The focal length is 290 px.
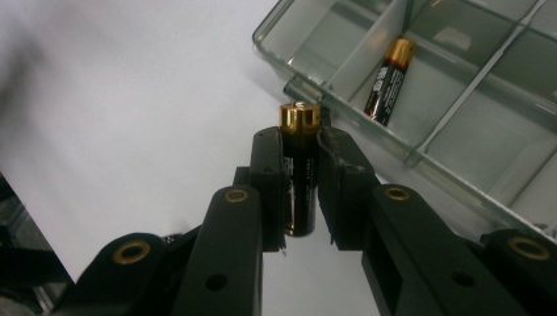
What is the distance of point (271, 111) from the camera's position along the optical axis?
17.9cm

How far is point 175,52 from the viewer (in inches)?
8.27

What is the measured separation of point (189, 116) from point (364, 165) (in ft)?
0.48

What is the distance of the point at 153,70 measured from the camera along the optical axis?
0.21 metres

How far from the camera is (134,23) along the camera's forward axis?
0.746 feet

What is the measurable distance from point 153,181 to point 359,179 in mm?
161

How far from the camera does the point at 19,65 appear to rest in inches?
10.28

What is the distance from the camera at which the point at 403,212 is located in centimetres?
6.7

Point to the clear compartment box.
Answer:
(453,99)

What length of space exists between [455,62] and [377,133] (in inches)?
2.81

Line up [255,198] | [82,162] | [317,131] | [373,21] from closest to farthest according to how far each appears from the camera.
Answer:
[255,198]
[317,131]
[373,21]
[82,162]

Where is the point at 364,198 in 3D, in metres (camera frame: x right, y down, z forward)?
(0.024, 0.011, 0.078)

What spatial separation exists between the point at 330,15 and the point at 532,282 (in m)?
0.17

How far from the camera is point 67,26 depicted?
0.823ft

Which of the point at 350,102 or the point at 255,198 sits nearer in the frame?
the point at 255,198

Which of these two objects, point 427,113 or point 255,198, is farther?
point 427,113

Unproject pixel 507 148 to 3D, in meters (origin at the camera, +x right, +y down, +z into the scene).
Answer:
(0.114, -0.005, 0.140)

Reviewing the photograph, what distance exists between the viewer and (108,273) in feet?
0.18
